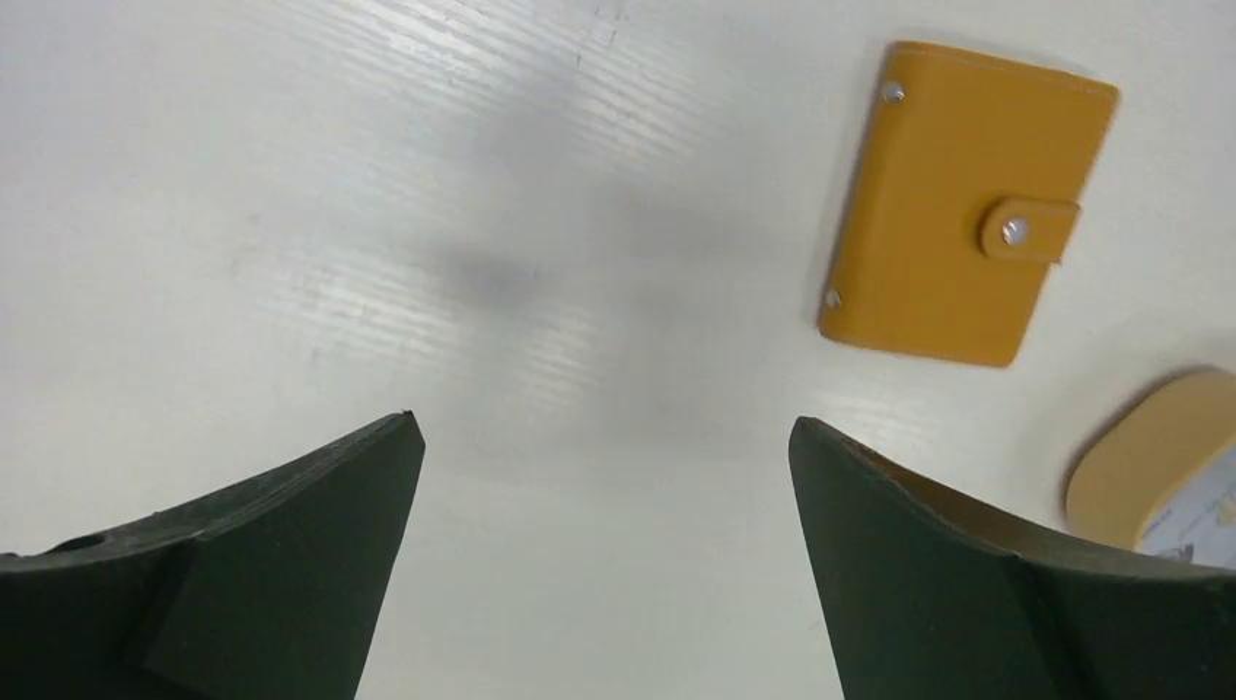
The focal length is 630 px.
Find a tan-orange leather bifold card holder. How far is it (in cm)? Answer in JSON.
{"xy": [988, 124], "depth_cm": 21.2}
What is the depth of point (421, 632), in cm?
27.9
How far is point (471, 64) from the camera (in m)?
0.200
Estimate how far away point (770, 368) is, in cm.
25.2
